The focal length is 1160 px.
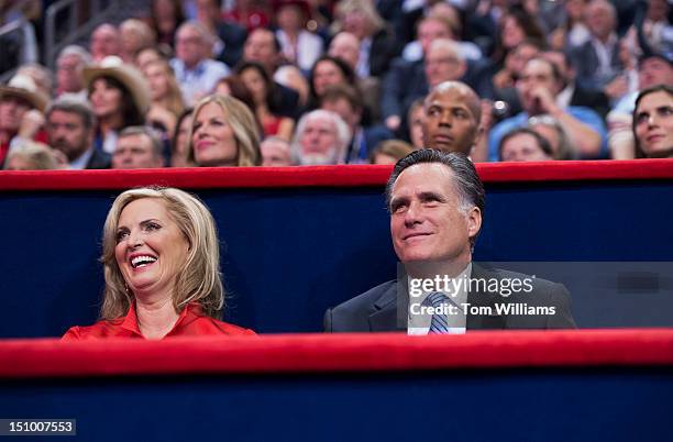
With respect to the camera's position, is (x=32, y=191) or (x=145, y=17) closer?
(x=32, y=191)

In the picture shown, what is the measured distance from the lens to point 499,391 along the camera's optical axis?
5.27 feet

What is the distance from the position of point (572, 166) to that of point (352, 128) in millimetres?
2757

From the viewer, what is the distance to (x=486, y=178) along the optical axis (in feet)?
9.41

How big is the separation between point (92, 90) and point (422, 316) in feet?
9.84

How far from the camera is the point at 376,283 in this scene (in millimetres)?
2885

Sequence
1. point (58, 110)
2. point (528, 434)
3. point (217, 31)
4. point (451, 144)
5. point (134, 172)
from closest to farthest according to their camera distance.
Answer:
point (528, 434) < point (134, 172) < point (451, 144) < point (58, 110) < point (217, 31)

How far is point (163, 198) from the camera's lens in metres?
2.76

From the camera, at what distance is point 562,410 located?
1.61 meters

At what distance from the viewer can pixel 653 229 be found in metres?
2.81

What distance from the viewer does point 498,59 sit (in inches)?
266

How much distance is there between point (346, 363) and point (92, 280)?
4.94 feet

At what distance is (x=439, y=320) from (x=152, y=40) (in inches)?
196

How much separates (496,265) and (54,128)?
2.60m

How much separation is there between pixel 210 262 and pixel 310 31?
192 inches

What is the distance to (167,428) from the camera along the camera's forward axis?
1621 mm

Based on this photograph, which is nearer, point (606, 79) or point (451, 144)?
point (451, 144)

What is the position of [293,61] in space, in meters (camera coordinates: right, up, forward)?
(-0.27, 0.98, 7.14)

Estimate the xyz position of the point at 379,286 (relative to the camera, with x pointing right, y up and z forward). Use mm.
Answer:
(101, -152, 2707)

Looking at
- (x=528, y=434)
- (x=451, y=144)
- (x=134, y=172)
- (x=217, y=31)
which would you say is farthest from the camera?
(x=217, y=31)

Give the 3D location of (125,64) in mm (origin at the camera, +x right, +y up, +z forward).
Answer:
(-1118, 832, 6172)

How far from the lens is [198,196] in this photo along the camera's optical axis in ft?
9.71

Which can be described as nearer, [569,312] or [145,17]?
[569,312]
